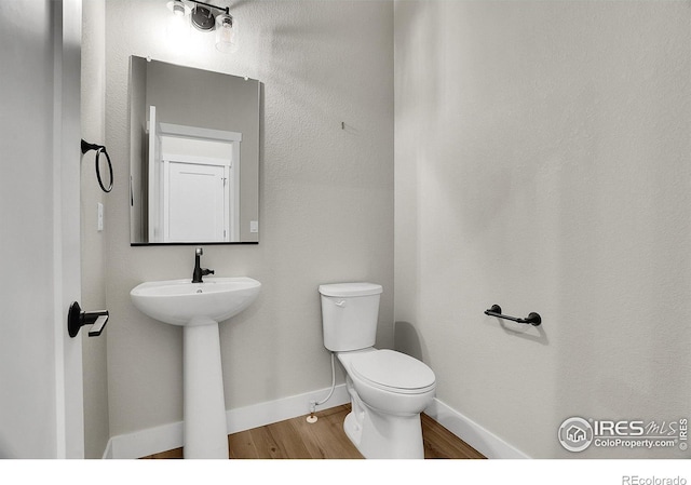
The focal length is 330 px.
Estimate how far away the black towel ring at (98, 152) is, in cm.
101.7
